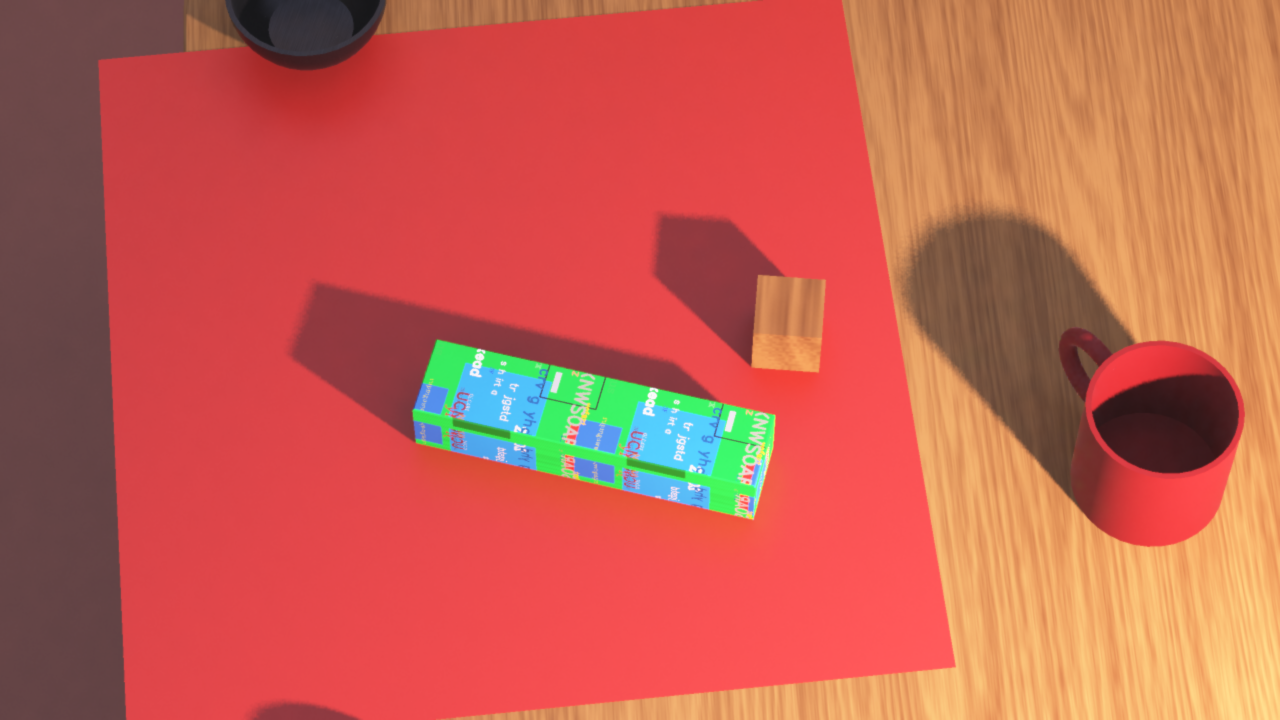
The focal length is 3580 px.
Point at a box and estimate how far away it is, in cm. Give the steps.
Pixel: (594, 428)
Edge pixels: (420, 389), (766, 467)
Apparent size = sqrt((766 - 420)^2 + (467 - 389)^2) = 355 px
Physical size ≈ 18.6 cm
Depth = focal length * physical size / apparent size = 3580 * 18.6 / 355 = 187.6 cm
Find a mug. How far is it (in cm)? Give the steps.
Pixel: (1151, 437)
Edge pixels: (1127, 542), (1157, 341)
Apparent size = sqrt((1157 - 1127)^2 + (542 - 341)^2) = 203 px
Physical size ≈ 10.7 cm
Depth = focal length * physical size / apparent size = 3580 * 10.7 / 203 = 188.7 cm
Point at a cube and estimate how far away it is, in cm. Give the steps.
Pixel: (788, 323)
Edge pixels: (785, 369), (791, 277)
Apparent size = sqrt((791 - 785)^2 + (369 - 277)^2) = 92 px
Physical size ≈ 5.0 cm
Depth = focal length * physical size / apparent size = 3580 * 5.0 / 92 = 194.6 cm
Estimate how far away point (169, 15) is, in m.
2.995
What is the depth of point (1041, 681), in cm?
184.0
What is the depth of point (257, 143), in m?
2.006
